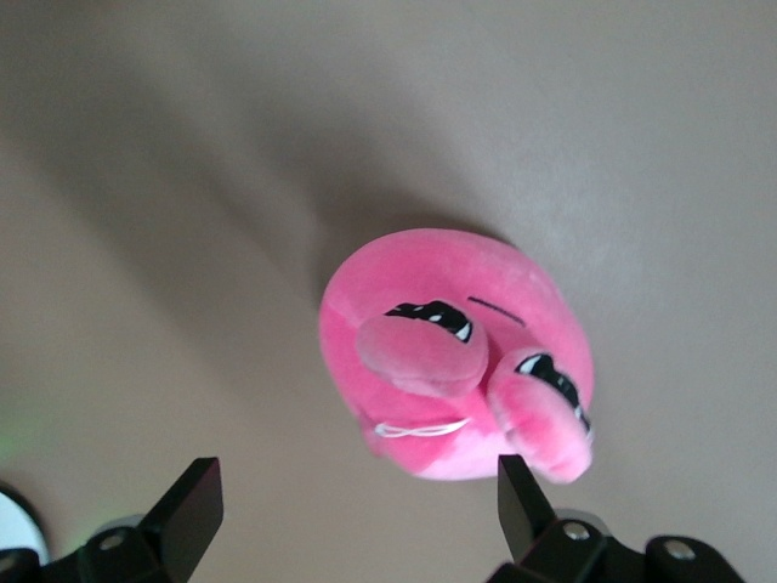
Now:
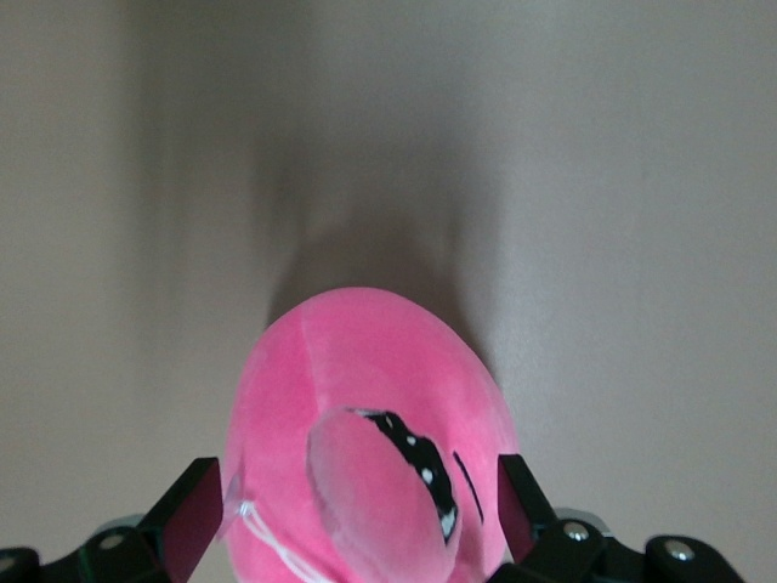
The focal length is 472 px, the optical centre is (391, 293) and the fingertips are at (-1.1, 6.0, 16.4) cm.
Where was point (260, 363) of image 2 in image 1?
[326, 344]
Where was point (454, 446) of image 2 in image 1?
[466, 293]
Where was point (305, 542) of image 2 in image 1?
[422, 416]
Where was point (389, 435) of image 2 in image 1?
[397, 314]
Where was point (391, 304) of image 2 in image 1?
[372, 248]
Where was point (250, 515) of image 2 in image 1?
[386, 430]
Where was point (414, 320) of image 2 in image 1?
[392, 244]
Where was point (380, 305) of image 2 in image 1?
[366, 254]
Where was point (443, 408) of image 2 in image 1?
[441, 278]
